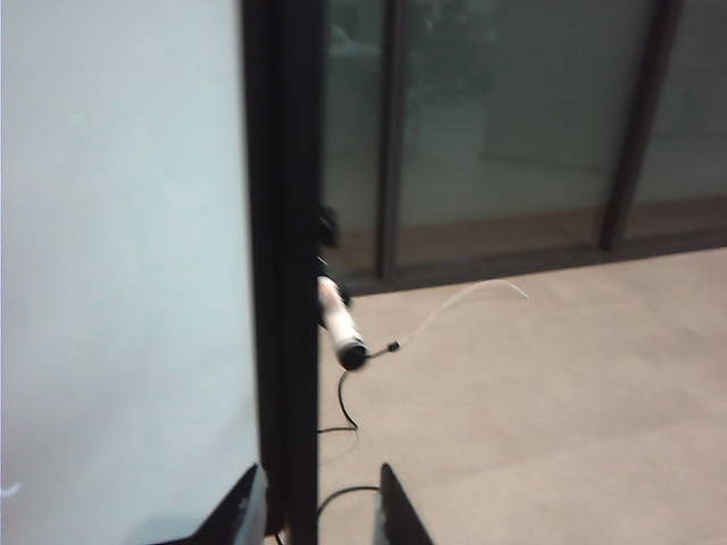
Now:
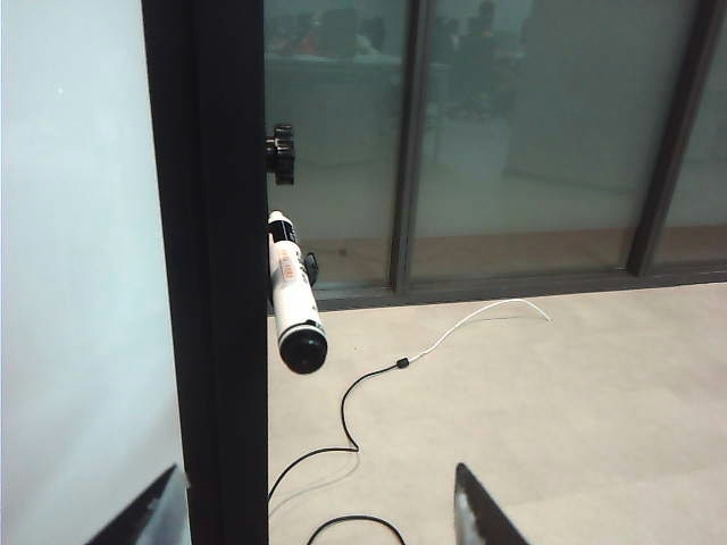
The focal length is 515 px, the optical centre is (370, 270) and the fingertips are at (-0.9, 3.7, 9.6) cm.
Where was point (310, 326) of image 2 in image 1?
[355, 340]
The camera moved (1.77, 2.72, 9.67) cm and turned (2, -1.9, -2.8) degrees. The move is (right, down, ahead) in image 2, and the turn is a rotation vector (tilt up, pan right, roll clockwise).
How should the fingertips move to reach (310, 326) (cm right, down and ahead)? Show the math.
Match in image 1: (355, 340)
Lens distortion: small
Without the rotation = (355, 340) rotated by (-2, 1.9, 2.8) degrees = (368, 358)
Shift in x = 368 − 310 = 58 px
Pixels from centre = 368 − 370 = -2 px
Depth = (focal length × move right − pixels from centre × move ahead) / shift = (515 × 1.77 − (-2) × 9.67) / 58 = (911.55 − (-19.34)) / 58 = 930.89 / 58 = 16.0 cm
Right of the camera = (x − centre x) × depth / focal length = (310 − 370) × 16.0 / 515 = -1.9 cm
Down from the camera = (y − centre y) × depth / focal length = (326 − 270) × 16.0 / 515 = 1.7 cm
From the fingertips = (right, down, depth) − fingertips = (-1.9, 1.7, 16.0) − (-0.9, 3.7, 9.6) = (-1.0, -2.0, 6.4) cm
Between the fingers? no
